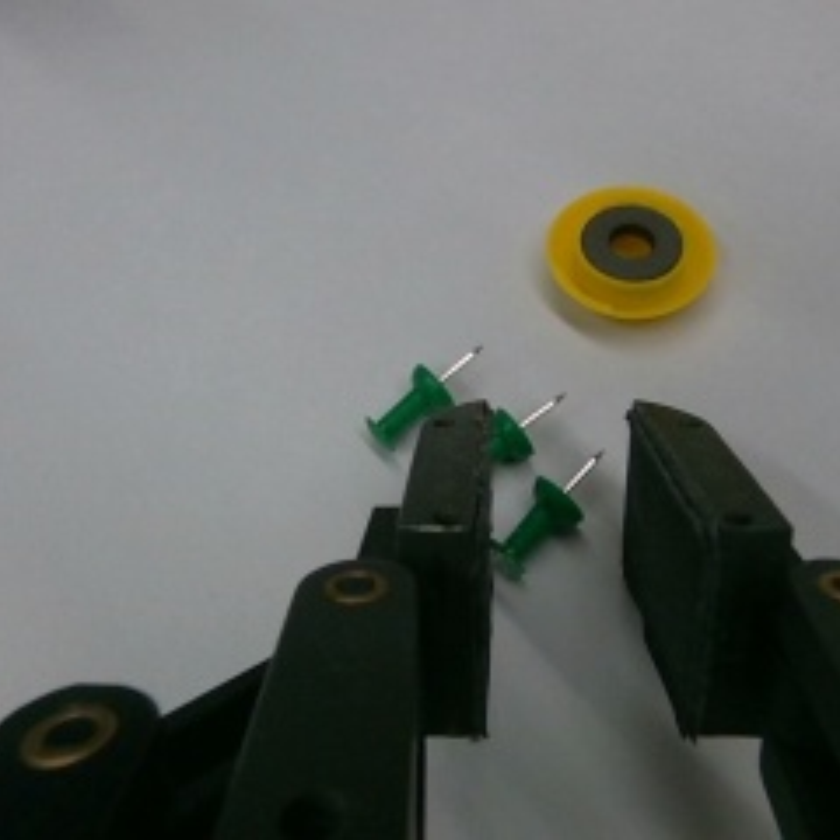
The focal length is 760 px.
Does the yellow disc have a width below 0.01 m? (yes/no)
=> No.
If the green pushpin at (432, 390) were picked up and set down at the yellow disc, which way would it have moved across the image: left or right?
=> Right.
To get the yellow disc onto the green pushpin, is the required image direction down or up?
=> Down.
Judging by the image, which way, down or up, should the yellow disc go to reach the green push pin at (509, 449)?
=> Down.
